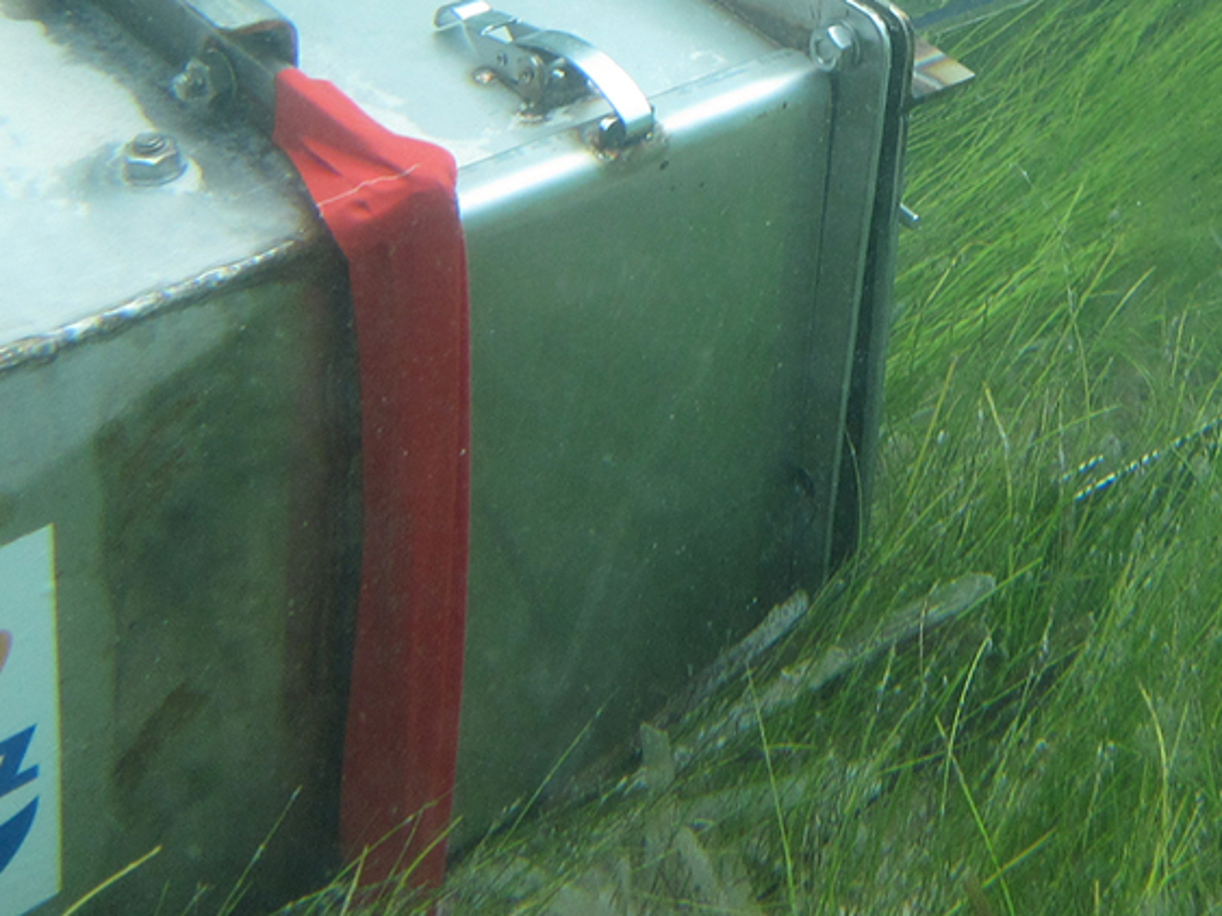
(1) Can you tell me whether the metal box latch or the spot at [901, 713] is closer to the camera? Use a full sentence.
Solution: Between the metal box latch and the spot at [901, 713], the one more in the foreground is the metal box latch.
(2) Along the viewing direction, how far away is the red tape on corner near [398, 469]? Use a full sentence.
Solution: From the viewpoint of this photo, the red tape on corner near [398, 469] is 1025 millimetres away.
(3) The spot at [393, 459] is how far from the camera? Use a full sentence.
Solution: The camera's distance to the spot at [393, 459] comes out to 1024 millimetres.
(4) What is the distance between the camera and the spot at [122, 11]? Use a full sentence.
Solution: From the lens, the spot at [122, 11] is about 1074 millimetres away.
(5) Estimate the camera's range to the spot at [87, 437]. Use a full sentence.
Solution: The spot at [87, 437] lies at roughly 943 millimetres from the camera.
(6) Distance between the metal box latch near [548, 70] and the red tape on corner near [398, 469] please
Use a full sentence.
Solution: In the real scene, the metal box latch near [548, 70] and the red tape on corner near [398, 469] are separated by 179 millimetres, point to point.
